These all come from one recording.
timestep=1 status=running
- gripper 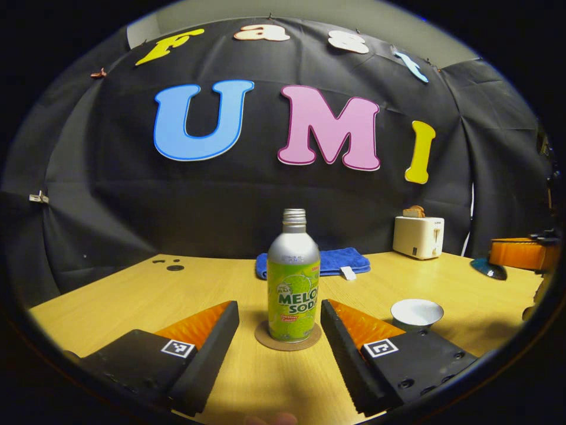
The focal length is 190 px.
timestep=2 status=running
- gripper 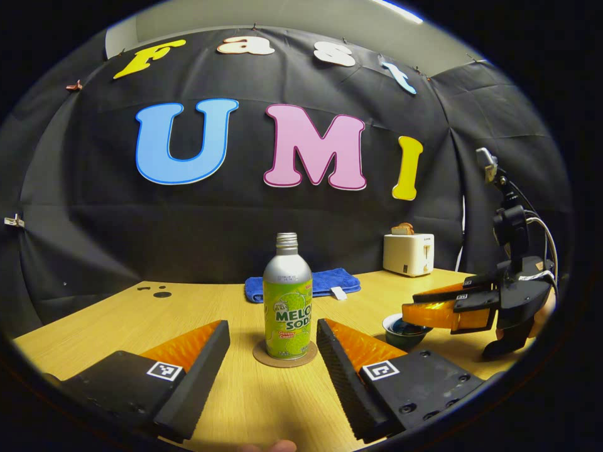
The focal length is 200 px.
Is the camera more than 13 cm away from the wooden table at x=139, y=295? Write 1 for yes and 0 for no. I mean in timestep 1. 1
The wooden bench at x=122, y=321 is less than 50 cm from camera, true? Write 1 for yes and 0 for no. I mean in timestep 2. 1
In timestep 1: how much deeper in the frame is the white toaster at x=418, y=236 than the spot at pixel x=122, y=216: 7.8 cm.
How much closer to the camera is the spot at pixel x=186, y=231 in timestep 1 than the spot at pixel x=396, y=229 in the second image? 21.2 cm.
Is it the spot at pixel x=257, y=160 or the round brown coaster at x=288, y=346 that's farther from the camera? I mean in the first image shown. The spot at pixel x=257, y=160.
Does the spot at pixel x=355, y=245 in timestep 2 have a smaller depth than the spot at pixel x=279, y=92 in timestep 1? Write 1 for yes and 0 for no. 0
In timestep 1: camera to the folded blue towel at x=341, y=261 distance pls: 43.4 cm.
